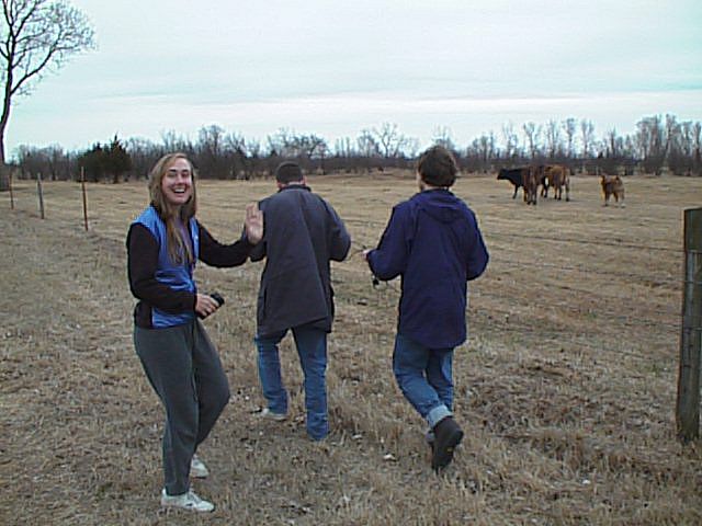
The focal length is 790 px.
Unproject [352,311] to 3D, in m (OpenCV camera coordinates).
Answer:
(0.02, 0.61, 9.88)

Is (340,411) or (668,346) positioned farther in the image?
(668,346)

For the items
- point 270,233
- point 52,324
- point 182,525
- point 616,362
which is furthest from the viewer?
point 52,324

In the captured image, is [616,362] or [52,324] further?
[52,324]

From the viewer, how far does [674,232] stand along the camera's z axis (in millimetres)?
20406

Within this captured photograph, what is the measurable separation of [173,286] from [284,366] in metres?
3.07

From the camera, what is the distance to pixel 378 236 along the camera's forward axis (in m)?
19.4

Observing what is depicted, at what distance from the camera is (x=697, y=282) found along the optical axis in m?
4.76

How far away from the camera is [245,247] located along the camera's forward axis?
14.8 ft

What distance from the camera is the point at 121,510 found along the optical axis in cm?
427

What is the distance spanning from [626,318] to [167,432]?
703 centimetres

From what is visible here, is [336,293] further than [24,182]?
No

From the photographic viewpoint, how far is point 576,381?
21.3 ft

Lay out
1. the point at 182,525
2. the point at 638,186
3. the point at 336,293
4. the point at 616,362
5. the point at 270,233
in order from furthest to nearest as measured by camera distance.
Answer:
the point at 638,186, the point at 336,293, the point at 616,362, the point at 270,233, the point at 182,525

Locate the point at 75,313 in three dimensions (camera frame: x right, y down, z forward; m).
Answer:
(-3.36, 0.62, 9.58)

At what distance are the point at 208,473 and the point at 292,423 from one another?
3.28 ft

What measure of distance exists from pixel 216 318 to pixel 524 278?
5809 millimetres

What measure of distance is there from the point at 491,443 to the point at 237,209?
24.9 m

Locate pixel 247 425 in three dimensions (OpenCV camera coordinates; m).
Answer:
(-0.73, 1.15, 5.55)

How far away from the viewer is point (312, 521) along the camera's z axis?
162 inches

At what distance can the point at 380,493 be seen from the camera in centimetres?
437

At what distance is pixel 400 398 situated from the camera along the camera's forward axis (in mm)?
6062

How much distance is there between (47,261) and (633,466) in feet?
42.6
